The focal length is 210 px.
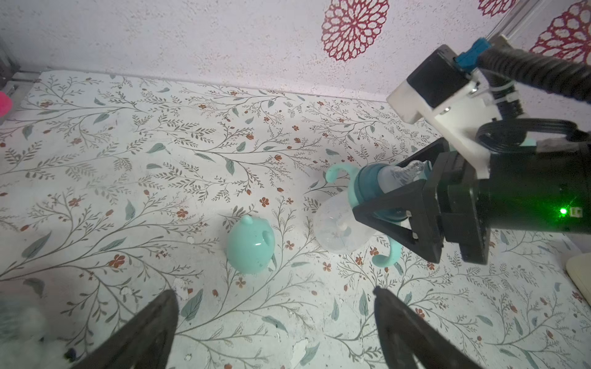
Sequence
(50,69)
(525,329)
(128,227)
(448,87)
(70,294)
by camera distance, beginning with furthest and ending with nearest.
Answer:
(50,69) → (525,329) → (128,227) → (70,294) → (448,87)

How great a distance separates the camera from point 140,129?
37.1cm

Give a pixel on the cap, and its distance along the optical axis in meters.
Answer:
(250,246), 0.246 meters

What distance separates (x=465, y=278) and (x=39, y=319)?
56.9 cm

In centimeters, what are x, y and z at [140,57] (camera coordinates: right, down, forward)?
(-31.4, -26.2, 46.2)

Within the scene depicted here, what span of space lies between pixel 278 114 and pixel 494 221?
1.353 ft

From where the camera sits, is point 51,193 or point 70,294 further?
point 51,193

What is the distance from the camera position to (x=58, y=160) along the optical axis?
305 millimetres

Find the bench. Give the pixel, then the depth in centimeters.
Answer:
[128,144], 34.8 centimeters

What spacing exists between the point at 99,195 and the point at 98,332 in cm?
16.4

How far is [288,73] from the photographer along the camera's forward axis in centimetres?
56.5

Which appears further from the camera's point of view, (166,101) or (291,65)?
(291,65)

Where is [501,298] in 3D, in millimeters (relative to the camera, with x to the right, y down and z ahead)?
(364, 179, 341)

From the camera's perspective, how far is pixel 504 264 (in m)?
0.381

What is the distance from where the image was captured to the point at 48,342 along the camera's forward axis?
0.198 metres

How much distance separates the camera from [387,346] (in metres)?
0.086

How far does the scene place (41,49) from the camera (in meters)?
0.413

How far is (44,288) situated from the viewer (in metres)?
0.220

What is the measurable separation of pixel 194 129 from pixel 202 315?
29.9 centimetres
